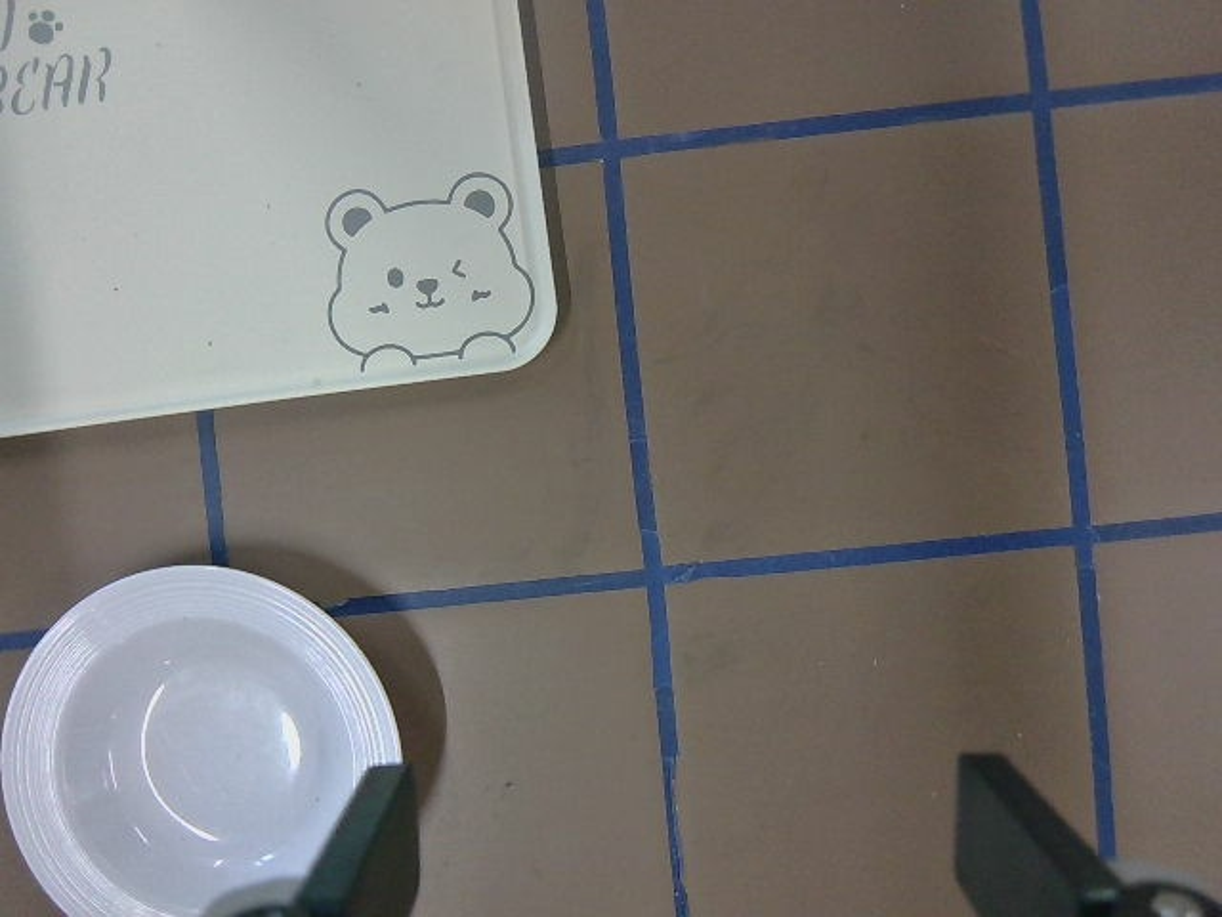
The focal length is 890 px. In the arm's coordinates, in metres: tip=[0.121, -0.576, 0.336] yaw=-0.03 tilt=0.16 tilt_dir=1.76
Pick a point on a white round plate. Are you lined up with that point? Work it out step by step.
White round plate: at (197, 721)
Where the gripper would land: (660, 586)
Error right in the picture ≈ -0.263 m
Error up in the picture ≈ -0.072 m
Picture right, in the arm's axes = (cos(yaw), sin(yaw)) = (cos(-0.03), sin(-0.03)) = (1.000, -0.030)
Picture up, in the arm's axes = (-sin(yaw), cos(yaw)) = (0.030, 1.000)
Move = error right × picture right + error up × picture up = -0.263 × (1.000, -0.030) + (-0.072) × (0.030, 1.000) = (-0.265, -0.064) m
Target = tip + move = (0.121, -0.576) + (-0.265, -0.064) = (-0.144, -0.640) m
Length of the move = √((-0.265)² + (-0.064)²) = 0.273 m
Lined up (within 0.02 m)? 0.273 ≥ 0.02, so no
